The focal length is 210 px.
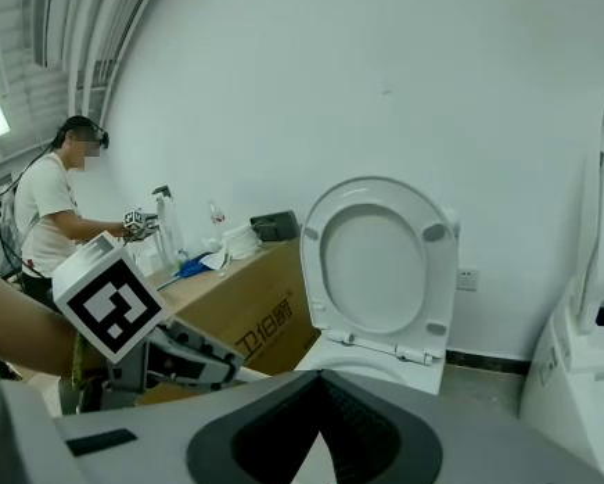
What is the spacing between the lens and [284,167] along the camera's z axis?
83.3 cm

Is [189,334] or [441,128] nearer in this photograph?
[189,334]

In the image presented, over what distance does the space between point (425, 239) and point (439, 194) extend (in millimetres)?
313

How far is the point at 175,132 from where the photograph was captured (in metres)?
1.22

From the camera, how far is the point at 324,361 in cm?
51.3

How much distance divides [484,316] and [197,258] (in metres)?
1.11

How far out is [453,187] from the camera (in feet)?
1.69

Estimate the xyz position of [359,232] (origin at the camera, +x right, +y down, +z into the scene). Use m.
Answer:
(0.122, -0.022, 0.436)

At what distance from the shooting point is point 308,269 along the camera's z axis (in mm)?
533

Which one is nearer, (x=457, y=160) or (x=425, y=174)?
(x=457, y=160)

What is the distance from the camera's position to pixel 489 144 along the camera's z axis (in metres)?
0.41

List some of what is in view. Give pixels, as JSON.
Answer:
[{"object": "person", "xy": [50, 215]}]

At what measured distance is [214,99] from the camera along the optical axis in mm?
922

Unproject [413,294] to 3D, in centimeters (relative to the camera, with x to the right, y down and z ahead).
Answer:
(23.0, 10.6, 38.4)

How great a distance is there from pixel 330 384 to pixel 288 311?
0.71 meters

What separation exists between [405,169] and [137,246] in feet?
10.63

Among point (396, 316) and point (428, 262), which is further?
point (396, 316)

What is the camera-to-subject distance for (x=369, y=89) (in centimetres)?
55.2
